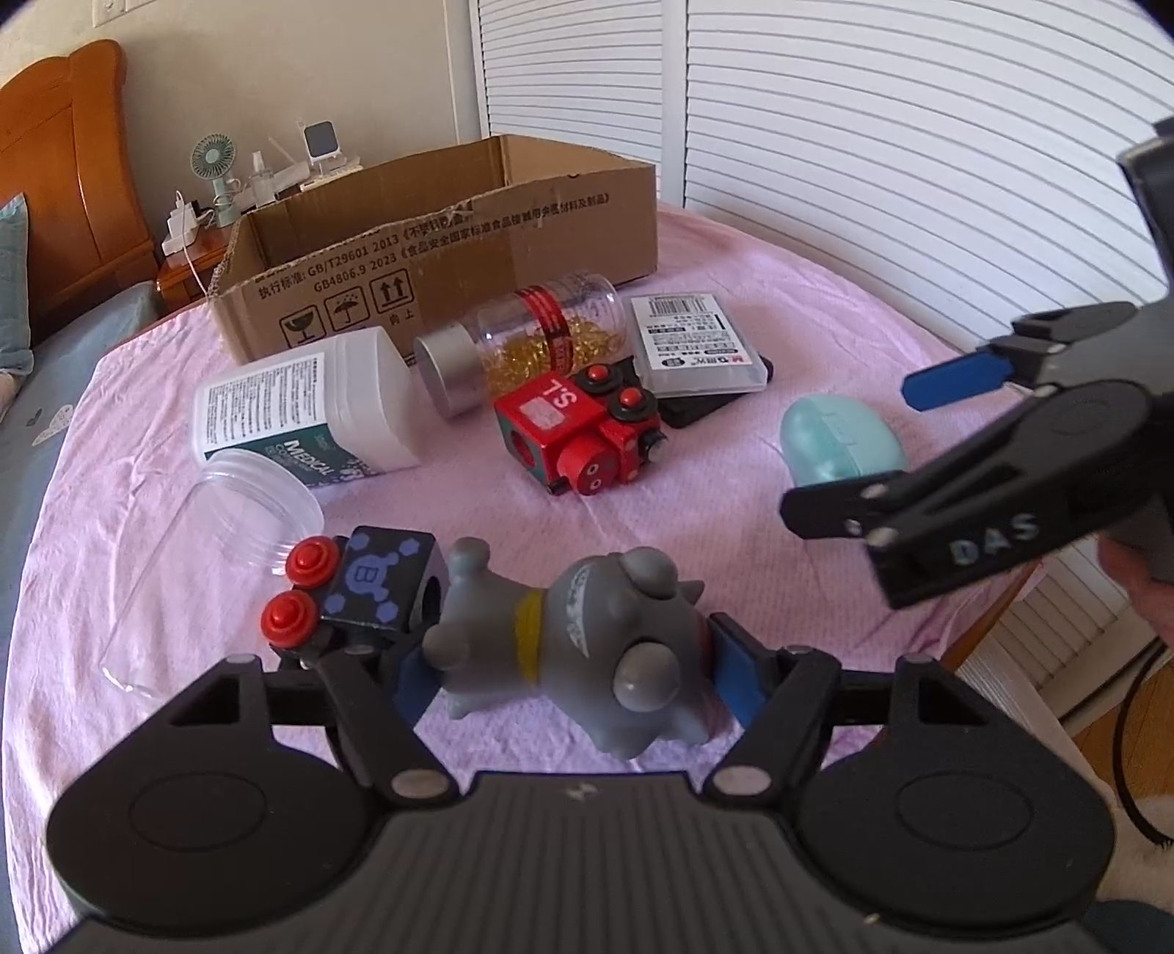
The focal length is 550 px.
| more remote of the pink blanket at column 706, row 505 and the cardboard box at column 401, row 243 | the cardboard box |
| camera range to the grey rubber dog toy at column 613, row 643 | 4.6 in |
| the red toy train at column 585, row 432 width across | 2.3 in |
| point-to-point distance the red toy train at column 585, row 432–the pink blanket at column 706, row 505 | 2.1 in |
